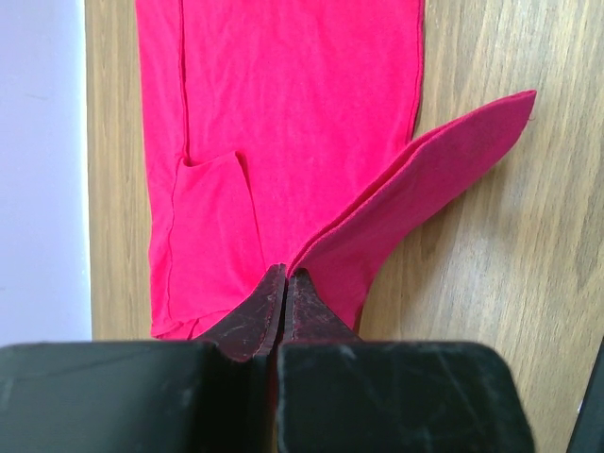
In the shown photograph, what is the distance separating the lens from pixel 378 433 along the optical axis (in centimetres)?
2.9

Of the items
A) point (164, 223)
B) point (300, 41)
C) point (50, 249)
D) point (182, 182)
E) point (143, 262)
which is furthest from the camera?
point (50, 249)

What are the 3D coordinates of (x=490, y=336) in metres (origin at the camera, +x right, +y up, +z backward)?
(0.125, -0.071, -0.247)

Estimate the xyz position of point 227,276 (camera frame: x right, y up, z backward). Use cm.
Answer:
(-8.2, -4.8, -39.6)

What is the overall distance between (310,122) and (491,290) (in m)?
0.19

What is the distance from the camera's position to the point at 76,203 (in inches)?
25.12

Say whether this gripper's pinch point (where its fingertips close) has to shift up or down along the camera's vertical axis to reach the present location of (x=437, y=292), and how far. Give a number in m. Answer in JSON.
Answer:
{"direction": "down", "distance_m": 0.027}

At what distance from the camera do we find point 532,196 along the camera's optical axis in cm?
22.3

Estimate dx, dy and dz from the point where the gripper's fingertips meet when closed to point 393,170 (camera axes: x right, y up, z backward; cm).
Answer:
(4.4, 4.3, -0.9)

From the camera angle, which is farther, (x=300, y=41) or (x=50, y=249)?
(x=50, y=249)

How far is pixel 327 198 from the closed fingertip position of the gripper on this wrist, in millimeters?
173

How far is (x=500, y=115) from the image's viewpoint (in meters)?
0.18

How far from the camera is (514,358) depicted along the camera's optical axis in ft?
0.79

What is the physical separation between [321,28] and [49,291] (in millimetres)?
630

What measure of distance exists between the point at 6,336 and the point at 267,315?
718mm

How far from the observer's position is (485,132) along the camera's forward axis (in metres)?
0.19

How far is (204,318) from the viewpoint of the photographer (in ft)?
1.46

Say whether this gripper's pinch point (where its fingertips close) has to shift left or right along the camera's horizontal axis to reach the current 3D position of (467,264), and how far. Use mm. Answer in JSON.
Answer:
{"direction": "right", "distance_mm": 117}

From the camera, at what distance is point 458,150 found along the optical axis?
0.18 meters

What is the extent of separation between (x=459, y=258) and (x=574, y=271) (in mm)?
65

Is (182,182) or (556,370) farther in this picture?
(182,182)

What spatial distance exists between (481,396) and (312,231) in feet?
0.98

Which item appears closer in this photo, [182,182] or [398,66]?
[398,66]

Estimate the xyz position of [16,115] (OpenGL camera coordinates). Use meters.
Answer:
(-0.431, 0.174, -0.547)

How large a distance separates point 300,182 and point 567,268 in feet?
0.68

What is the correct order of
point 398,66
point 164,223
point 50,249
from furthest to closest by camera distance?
1. point 50,249
2. point 164,223
3. point 398,66

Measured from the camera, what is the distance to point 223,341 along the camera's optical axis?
75 mm
